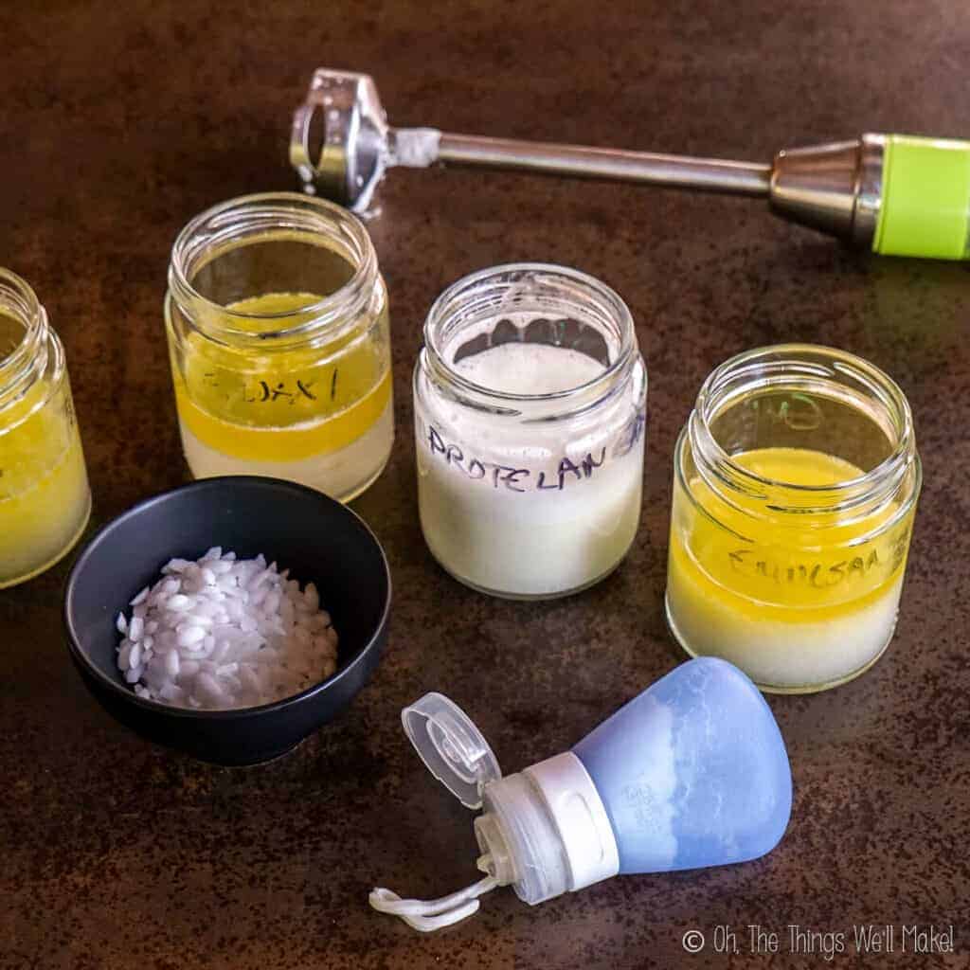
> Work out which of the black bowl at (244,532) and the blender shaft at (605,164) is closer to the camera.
The black bowl is in front.
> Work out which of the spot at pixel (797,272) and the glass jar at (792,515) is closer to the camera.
The glass jar at (792,515) is in front.
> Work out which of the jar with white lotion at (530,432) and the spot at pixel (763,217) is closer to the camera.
The jar with white lotion at (530,432) is in front.
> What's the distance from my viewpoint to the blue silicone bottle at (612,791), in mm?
Looks like 636 mm.
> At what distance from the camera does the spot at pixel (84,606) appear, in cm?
66.3 cm, roughly.
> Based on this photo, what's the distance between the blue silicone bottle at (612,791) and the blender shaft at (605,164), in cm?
Close to 25.3 cm.
